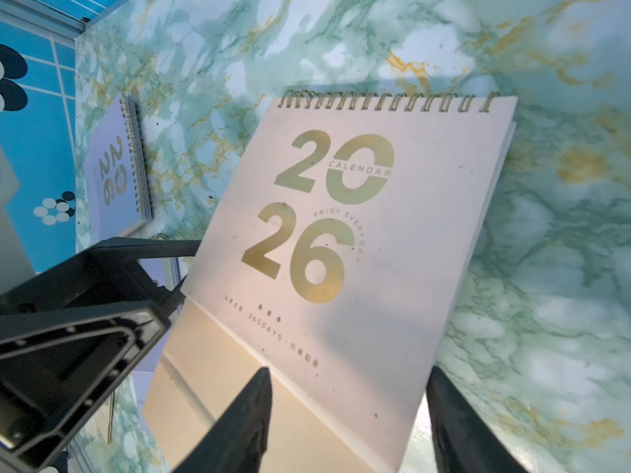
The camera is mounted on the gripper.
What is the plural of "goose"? Geese
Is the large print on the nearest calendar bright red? No, the large print on it is gold.
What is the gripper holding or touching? It appears to be touching or holding a pale spiral-bound desk calendar.
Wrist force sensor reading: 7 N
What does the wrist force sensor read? The wrist force sensor reads 7 N.
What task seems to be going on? The gripper seems to be handling a desk calendar on a marble-patterned surface.
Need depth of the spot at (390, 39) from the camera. 14 cm
